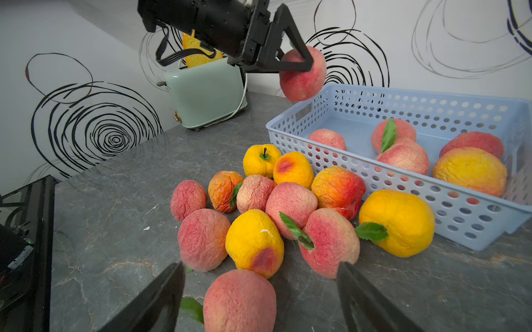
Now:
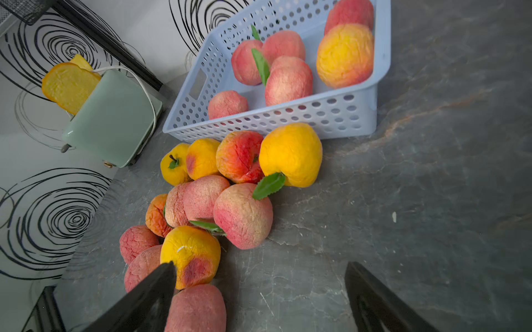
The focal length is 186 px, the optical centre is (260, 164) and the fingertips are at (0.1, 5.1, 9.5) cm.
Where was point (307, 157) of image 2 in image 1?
[428, 231]
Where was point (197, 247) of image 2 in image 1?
[276, 240]
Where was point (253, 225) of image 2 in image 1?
[349, 257]
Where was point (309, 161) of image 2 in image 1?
[427, 236]
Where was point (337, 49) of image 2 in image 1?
[474, 165]
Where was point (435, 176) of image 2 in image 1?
out of view
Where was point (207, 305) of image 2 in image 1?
[271, 301]
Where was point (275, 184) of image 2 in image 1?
[375, 234]
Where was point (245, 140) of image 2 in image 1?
[358, 180]
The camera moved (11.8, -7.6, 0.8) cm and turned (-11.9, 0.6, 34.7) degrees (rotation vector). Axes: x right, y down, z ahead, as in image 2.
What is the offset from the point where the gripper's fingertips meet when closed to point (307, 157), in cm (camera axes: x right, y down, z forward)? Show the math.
Same point in image 1: (428, 231)
Lens distortion: small
Corrected for the turn = (428, 231) rotated by (11.9, -0.6, -34.7) degrees = (422, 87)
Parallax in x = 422 − 307 = 115 px
Pixels from centre = 422 − 260 = 162 px
Depth = (focal length × move right − pixels from centre × move ahead) ÷ parallax = (186 × 11.8 − 162 × 0.8) ÷ 115 = (2194.8 − 129.6) ÷ 115 = 2065.2 ÷ 115 = 18.0 cm
Right of the camera = (x − centre x) × depth ÷ focal length = (307 − 260) × 18.0 ÷ 186 = 4.5 cm
Down from the camera = (y − centre y) × depth ÷ focal length = (157 − 164) × 18.0 ÷ 186 = -0.7 cm
Offset = (right, down, depth) − fingertips = (4.5, -0.7, 18.0) − (0.1, 5.1, 9.5) = (4.4, -5.8, 8.5) cm
Between the fingers? no
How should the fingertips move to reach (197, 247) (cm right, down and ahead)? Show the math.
Same point in image 1: (276, 240)
Lens distortion: small
Corrected for the turn = (276, 240) rotated by (11.9, -0.6, -34.7) degrees = (301, 180)
Parallax in x = 301 − 197 = 104 px
Pixels from centre = 301 − 260 = 41 px
Depth = (focal length × move right − pixels from centre × move ahead) ÷ parallax = (186 × 11.8 − 41 × 0.8) ÷ 104 = (2194.8 − 32.8) ÷ 104 = 2162 ÷ 104 = 20.8 cm
Right of the camera ≈ -7.0 cm
Down from the camera ≈ 8.6 cm
Offset = (right, down, depth) − fingertips = (-7.0, 8.6, 20.8) − (0.1, 5.1, 9.5) = (-7.1, 3.5, 11.3) cm
Between the fingers? no
